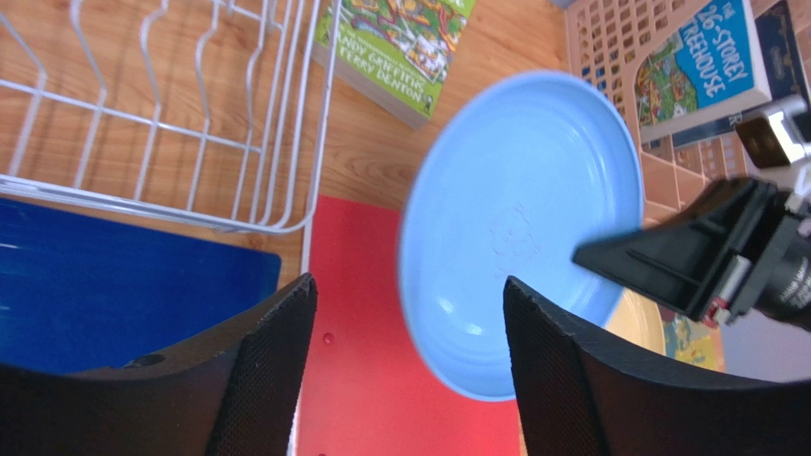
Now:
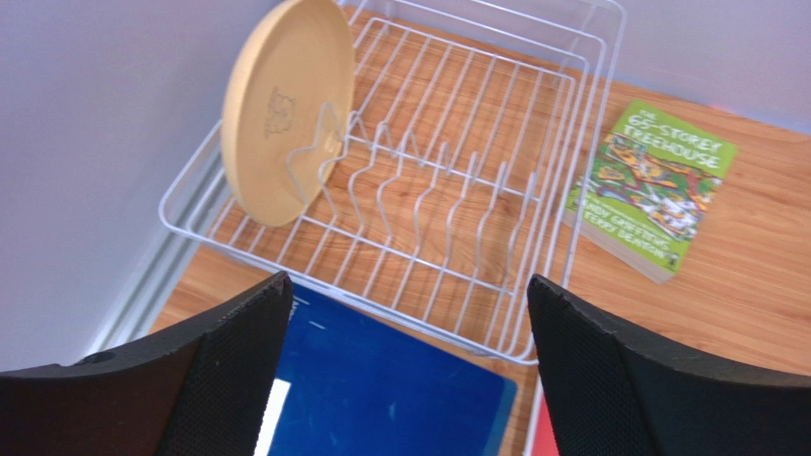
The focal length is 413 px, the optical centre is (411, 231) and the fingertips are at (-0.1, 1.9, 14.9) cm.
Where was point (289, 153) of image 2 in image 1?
out of view
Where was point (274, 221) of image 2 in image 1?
out of view
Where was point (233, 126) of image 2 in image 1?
out of view
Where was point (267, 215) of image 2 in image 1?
out of view
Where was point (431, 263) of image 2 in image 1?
[137, 116]
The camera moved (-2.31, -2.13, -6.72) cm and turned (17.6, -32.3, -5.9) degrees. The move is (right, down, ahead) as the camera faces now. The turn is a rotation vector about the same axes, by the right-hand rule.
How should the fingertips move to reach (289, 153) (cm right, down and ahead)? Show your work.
Match in image 1: out of view, so can't triangulate
Depth: about 37.1 cm
Right of the camera = (x - centre x) * depth / focal length = (289 - 411) * 37.1 / 413 = -11.0 cm
Down from the camera = (y - centre y) * depth / focal length = (153 - 231) * 37.1 / 413 = -7.0 cm
Offset = (right, down, depth) - fingertips = (-11.0, -7.0, 37.1) - (-0.1, 1.9, 14.9) = (-10.9, -8.9, 22.2) cm
Would the fingertips close on that exact spot? no
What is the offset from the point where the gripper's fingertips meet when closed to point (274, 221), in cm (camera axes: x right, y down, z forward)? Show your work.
Match in image 1: out of view, so can't triangulate
Depth: about 36.9 cm
Right of the camera = (x - centre x) * depth / focal length = (274 - 411) * 36.9 / 413 = -12.2 cm
Down from the camera = (y - centre y) * depth / focal length = (221 - 231) * 36.9 / 413 = -0.9 cm
Offset = (right, down, depth) - fingertips = (-12.2, -0.9, 36.9) - (-0.1, 1.9, 14.9) = (-12.1, -2.8, 22.0) cm
Would the fingertips close on that exact spot? no
